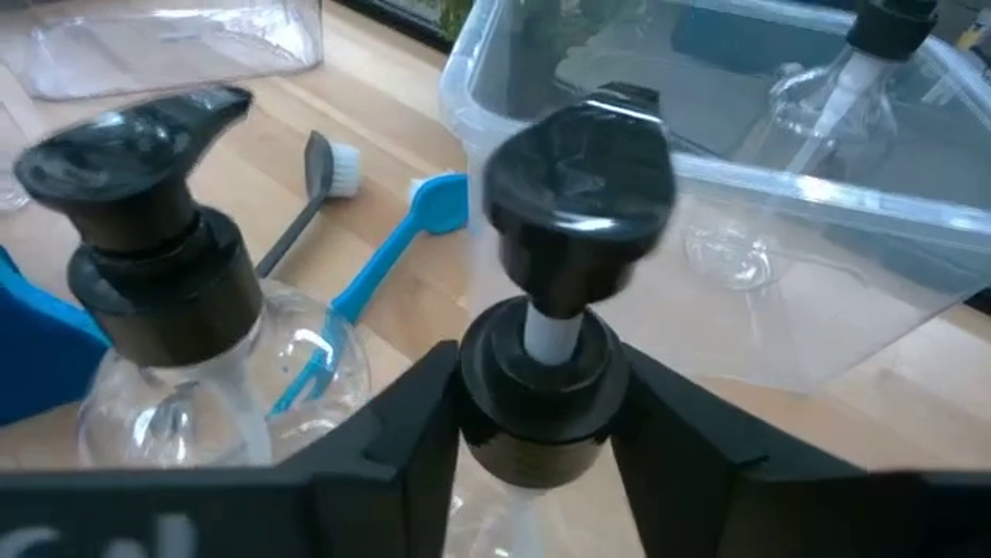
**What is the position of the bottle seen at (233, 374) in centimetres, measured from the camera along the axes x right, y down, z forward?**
(-6.0, 2.3, 11.5)

